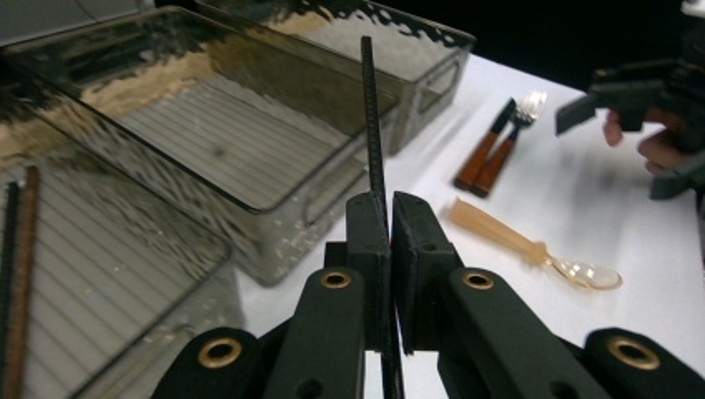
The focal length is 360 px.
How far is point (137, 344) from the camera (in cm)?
13.4
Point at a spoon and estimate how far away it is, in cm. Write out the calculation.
Location: (584, 273)
Edge pixels: (451, 211), (615, 286)
Size in the image = √((615 − 451)² + (286 − 211)²) = 180 px
Actual size ≈ 13.4 cm
Distance = focal length × actual size ÷ size in the image = 360 × 13.4 ÷ 180 = 26.8 cm
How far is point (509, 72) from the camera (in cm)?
49.8
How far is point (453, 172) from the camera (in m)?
0.340
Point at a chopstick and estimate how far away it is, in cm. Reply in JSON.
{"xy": [20, 210], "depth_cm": 25.1}
